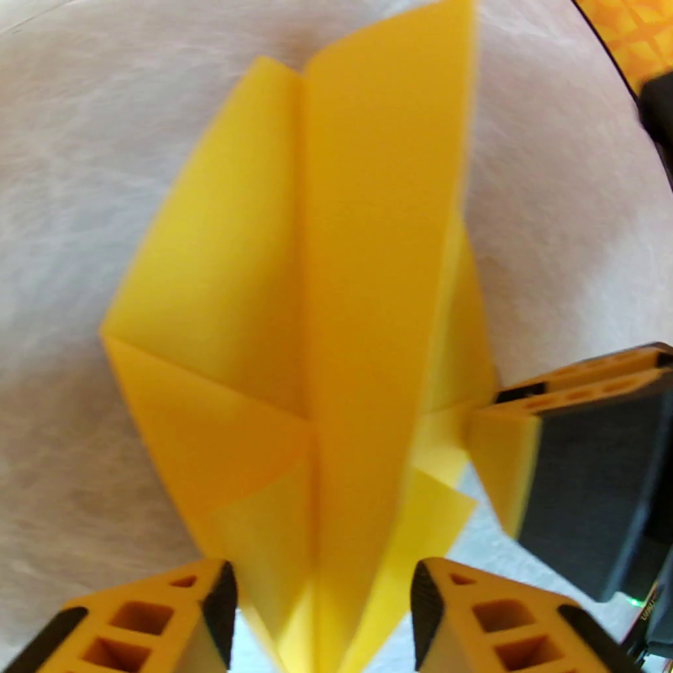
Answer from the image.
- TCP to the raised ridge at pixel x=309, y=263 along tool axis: 53mm
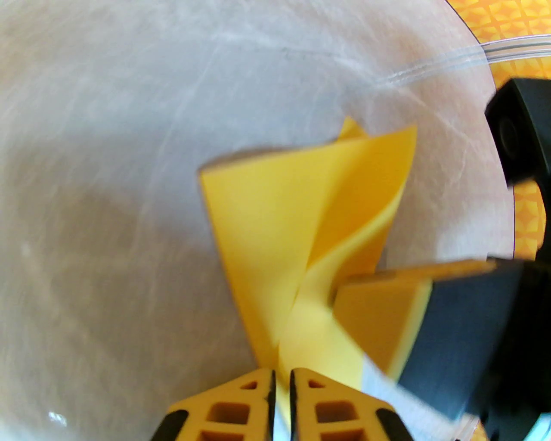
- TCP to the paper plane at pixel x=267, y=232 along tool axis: 22mm
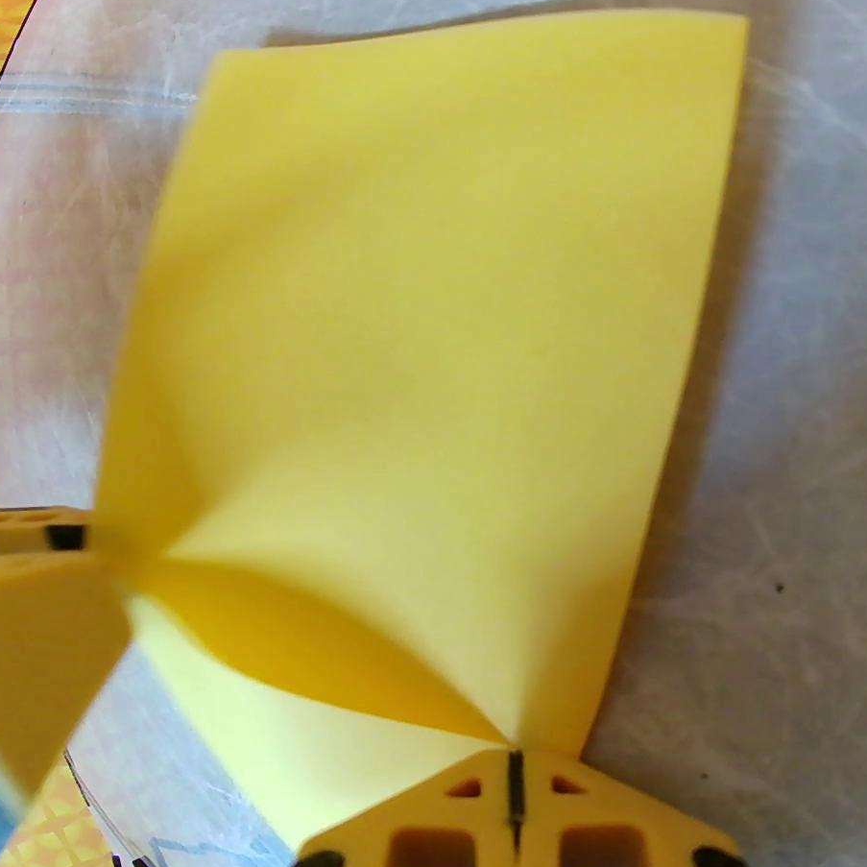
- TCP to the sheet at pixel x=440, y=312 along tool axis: 22mm
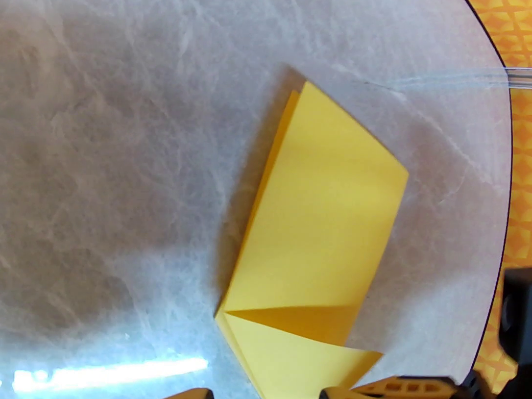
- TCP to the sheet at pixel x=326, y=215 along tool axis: 85mm
